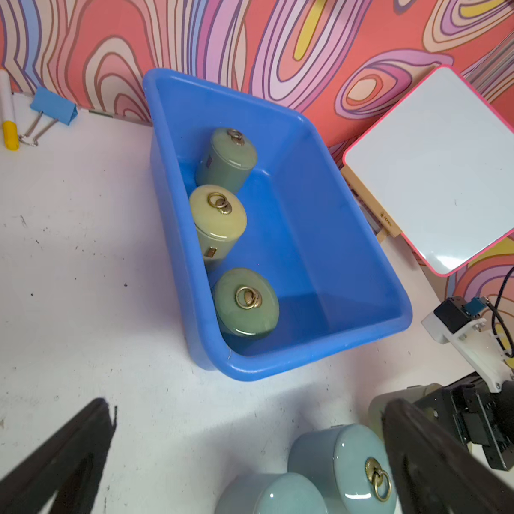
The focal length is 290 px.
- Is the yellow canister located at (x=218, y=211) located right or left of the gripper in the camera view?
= left
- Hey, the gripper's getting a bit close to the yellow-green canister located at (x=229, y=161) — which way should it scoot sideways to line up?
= left
